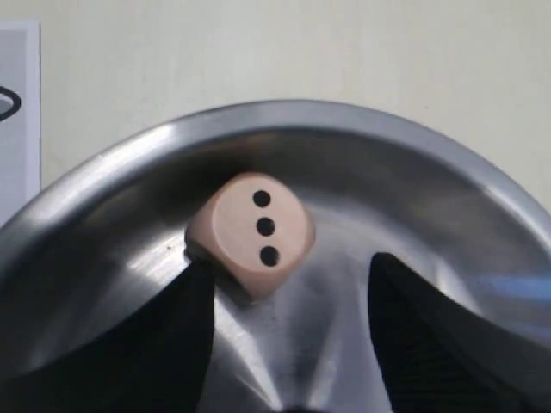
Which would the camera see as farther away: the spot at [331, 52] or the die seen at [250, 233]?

The spot at [331, 52].

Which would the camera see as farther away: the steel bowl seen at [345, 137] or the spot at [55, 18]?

The spot at [55, 18].

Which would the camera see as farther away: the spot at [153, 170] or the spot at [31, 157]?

The spot at [31, 157].

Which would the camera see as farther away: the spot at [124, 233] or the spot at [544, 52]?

The spot at [544, 52].

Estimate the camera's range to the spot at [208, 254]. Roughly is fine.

12 centimetres.

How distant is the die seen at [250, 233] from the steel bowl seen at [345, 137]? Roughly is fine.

4 centimetres.

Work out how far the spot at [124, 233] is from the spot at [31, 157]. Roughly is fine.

4 centimetres.

